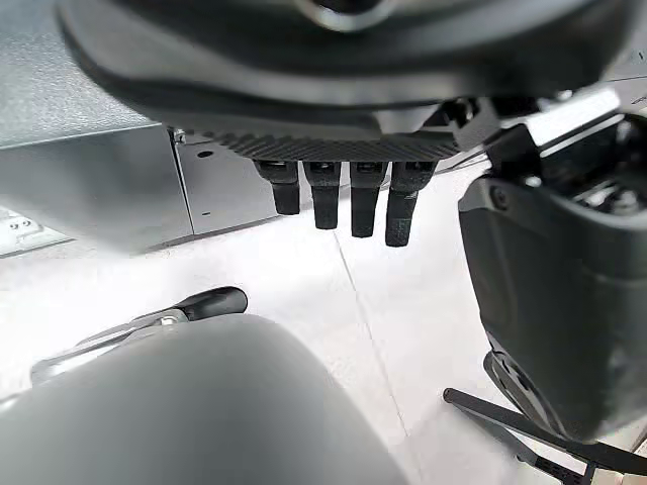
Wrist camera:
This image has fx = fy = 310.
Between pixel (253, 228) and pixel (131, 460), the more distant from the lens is pixel (253, 228).
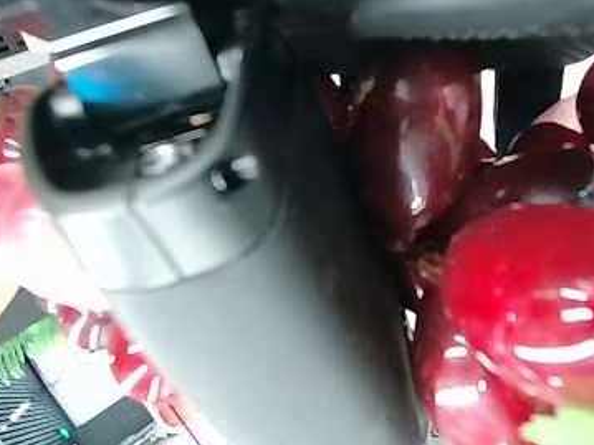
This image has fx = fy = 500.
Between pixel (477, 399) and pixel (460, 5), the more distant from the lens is pixel (477, 399).
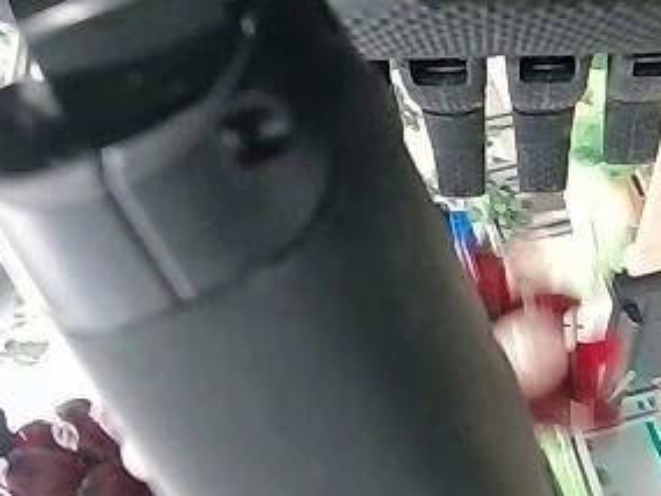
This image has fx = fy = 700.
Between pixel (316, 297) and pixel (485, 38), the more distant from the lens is pixel (485, 38).
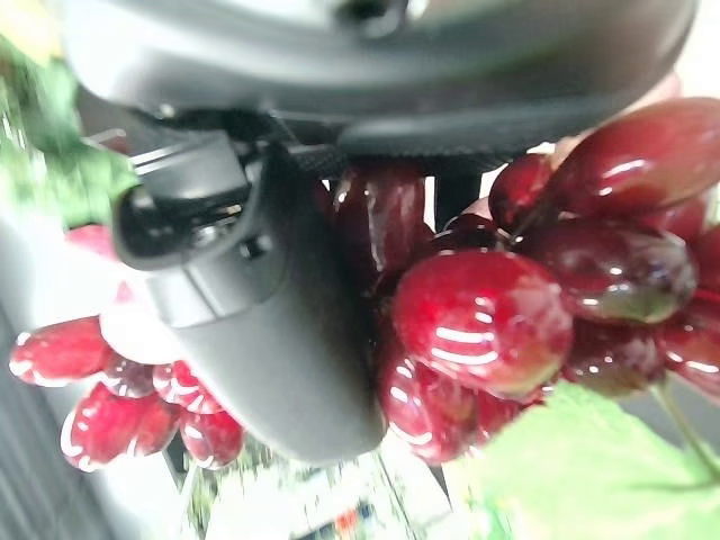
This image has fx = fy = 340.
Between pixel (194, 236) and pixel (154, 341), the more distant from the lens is pixel (154, 341).
